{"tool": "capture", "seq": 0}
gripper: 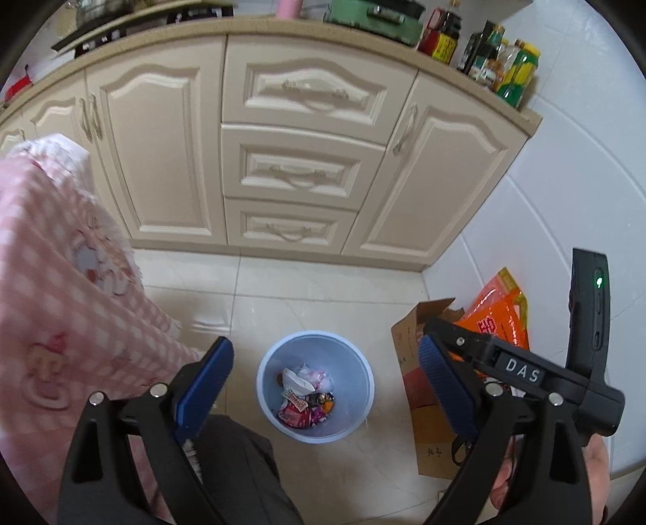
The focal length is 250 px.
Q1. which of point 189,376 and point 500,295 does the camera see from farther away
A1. point 500,295

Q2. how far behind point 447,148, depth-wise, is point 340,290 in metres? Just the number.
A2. 0.398

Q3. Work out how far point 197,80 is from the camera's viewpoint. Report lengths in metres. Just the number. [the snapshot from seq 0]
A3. 0.363

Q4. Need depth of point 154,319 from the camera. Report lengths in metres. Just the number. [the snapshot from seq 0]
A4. 0.297

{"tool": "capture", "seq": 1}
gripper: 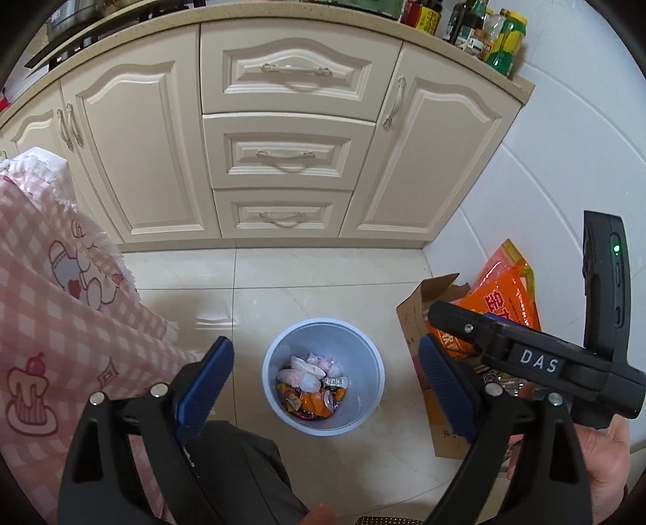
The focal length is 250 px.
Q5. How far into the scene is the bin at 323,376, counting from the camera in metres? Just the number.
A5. 0.633

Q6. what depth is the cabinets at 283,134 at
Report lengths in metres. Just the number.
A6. 0.511

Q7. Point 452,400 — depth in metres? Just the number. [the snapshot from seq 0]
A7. 0.077

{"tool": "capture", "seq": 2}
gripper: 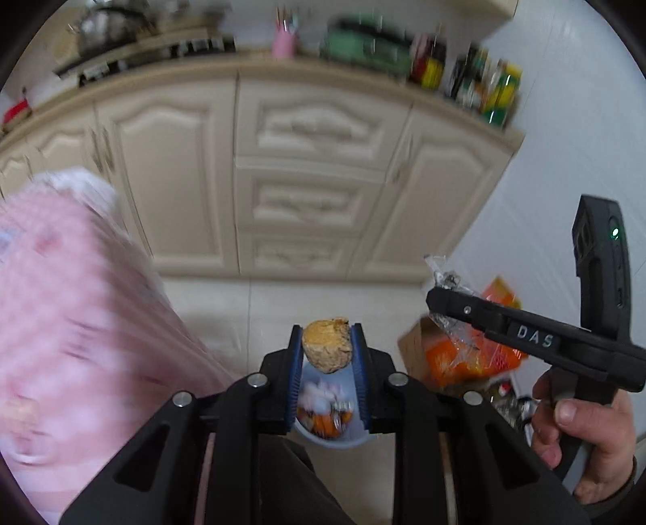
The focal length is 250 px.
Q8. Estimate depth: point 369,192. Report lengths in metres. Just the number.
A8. 0.680

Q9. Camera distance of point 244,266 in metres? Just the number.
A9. 0.865

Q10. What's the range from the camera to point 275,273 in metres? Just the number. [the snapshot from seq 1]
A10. 0.869

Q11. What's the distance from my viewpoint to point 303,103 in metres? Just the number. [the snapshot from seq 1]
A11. 0.453

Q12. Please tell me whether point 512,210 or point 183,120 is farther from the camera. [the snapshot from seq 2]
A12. point 512,210

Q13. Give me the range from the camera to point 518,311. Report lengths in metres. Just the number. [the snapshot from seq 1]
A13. 0.507

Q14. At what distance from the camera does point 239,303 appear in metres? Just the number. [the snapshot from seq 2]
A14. 0.905

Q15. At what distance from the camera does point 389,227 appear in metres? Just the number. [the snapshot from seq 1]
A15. 0.874

